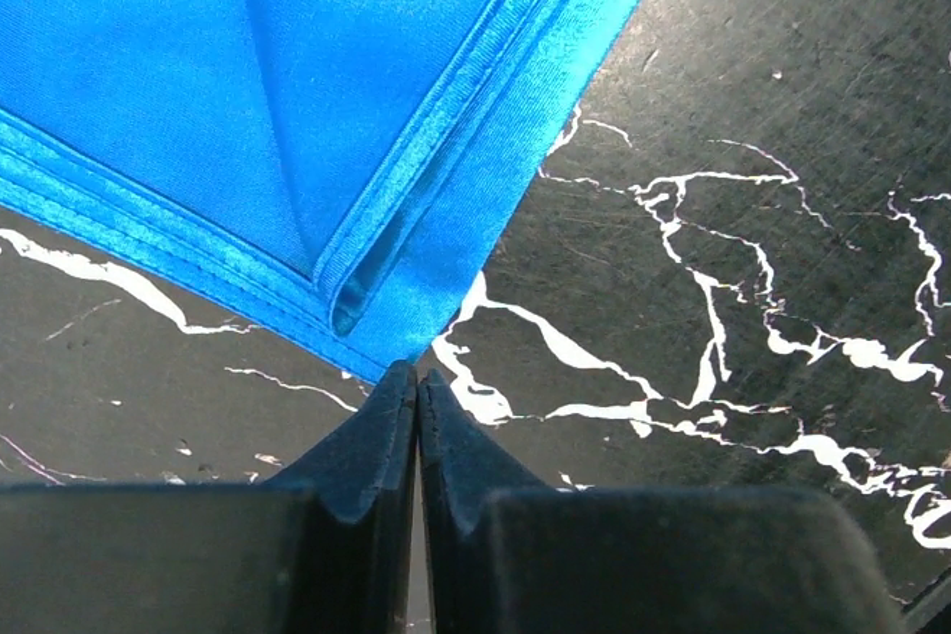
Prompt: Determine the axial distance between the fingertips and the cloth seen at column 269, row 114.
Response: The gripper's remaining advance to be level with the cloth is 1.5 inches.

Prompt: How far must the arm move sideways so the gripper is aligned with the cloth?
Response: The sideways correction needed to align the end effector with the cloth is 1.3 inches to the left.

